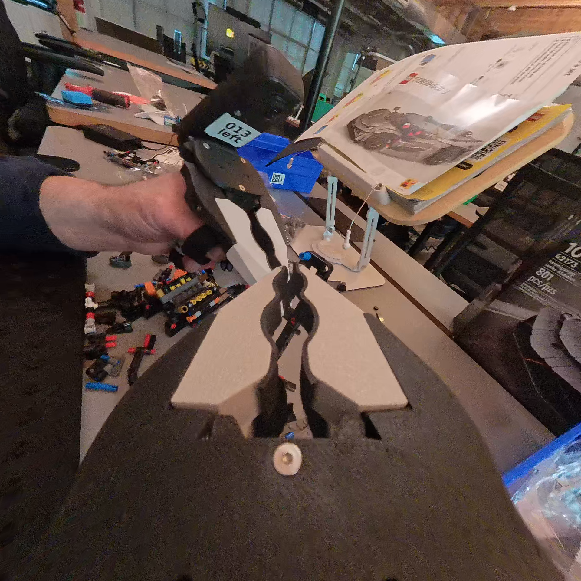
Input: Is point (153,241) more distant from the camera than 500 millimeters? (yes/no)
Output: No
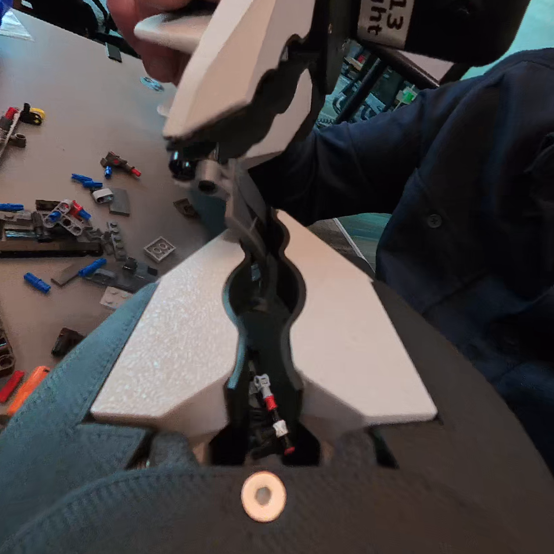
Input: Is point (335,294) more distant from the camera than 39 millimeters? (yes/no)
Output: Yes
